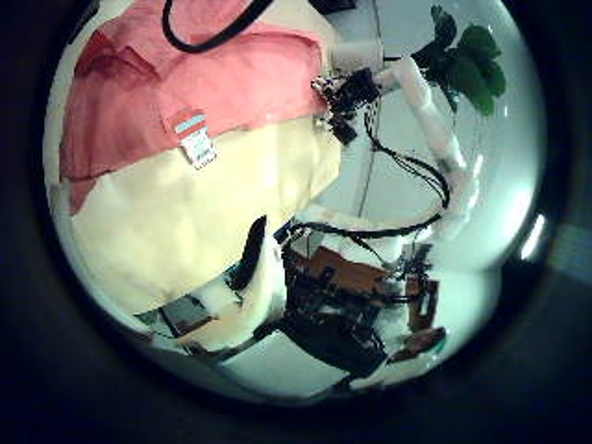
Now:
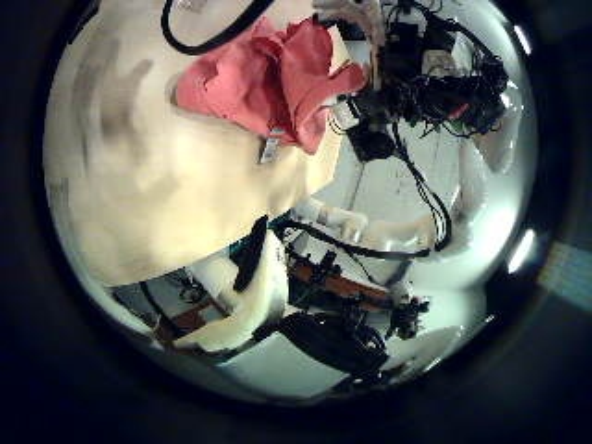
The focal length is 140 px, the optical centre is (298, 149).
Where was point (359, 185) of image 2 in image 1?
[372, 170]
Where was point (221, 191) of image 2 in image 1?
[192, 240]
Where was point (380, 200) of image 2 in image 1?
[395, 184]
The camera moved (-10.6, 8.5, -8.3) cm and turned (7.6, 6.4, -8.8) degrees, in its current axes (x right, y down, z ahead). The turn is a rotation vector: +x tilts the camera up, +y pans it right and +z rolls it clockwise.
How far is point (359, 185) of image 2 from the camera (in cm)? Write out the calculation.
In image 1: (372, 170)
Lens distortion: too large to triangulate
Depth ≈ 125.8 cm
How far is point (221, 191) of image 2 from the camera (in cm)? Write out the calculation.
In image 1: (192, 240)
Lens distortion: too large to triangulate
Depth ≈ 22.8 cm
